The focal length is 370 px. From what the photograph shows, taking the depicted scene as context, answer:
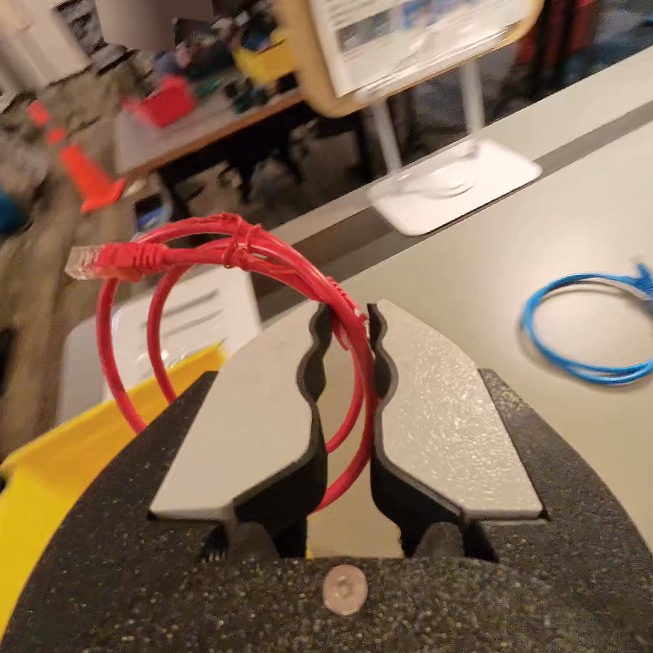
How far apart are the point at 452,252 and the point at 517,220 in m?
0.102

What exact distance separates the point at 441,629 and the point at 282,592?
2.1cm

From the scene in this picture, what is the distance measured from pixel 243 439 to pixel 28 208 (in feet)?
14.617

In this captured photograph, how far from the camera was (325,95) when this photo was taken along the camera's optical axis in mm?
496

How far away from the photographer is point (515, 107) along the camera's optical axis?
2.318m

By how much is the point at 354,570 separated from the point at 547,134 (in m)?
0.752

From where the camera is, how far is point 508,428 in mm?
76

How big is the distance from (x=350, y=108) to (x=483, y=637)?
574mm

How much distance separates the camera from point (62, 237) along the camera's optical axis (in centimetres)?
296.6

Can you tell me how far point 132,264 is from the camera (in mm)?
160

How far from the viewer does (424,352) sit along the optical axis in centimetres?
9.9

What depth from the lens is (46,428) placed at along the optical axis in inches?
67.19

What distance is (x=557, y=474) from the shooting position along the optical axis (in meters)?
0.066

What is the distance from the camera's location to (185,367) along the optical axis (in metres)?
0.358

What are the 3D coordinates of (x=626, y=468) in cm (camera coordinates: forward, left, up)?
(28.9, -24.7, -11.7)

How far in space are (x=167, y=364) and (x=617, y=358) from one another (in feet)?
1.716

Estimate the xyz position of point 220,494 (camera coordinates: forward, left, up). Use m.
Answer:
(0.066, 0.018, -0.030)

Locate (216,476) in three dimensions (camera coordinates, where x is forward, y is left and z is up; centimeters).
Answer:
(6.9, 2.0, -2.8)
